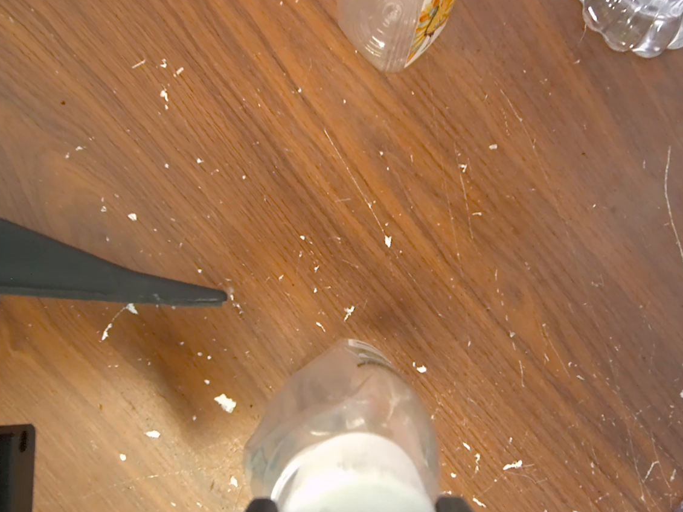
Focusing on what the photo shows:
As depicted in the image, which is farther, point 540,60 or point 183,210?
point 540,60

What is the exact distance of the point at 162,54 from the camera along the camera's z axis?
271mm

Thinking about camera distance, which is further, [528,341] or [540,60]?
[540,60]

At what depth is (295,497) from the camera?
0.085 m

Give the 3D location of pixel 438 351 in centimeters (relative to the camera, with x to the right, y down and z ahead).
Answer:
(6.4, 5.9, 26.4)

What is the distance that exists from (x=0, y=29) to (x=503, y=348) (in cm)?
37.5

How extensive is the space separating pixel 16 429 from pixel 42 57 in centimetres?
22.3

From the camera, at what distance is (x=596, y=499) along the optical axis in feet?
0.856

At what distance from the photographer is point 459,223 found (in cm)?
27.4

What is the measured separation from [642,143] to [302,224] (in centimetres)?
24.1

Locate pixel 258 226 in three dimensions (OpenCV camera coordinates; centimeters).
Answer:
(-5.3, -1.7, 26.4)

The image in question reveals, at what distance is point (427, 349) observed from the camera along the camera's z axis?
0.264 meters

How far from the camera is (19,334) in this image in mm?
249

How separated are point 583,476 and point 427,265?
168mm

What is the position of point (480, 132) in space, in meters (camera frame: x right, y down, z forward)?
(0.094, -0.076, 0.282)

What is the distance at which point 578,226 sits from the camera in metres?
0.280

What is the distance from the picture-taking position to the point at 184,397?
9.90 inches

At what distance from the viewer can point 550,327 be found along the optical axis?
27.1 centimetres

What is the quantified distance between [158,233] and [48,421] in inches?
5.08

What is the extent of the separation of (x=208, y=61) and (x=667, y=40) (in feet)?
0.977

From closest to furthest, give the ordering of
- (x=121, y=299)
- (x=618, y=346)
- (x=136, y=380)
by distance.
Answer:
(x=121, y=299)
(x=136, y=380)
(x=618, y=346)

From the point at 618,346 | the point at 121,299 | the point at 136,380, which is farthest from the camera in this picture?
the point at 618,346

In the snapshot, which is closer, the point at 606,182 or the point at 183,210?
the point at 183,210
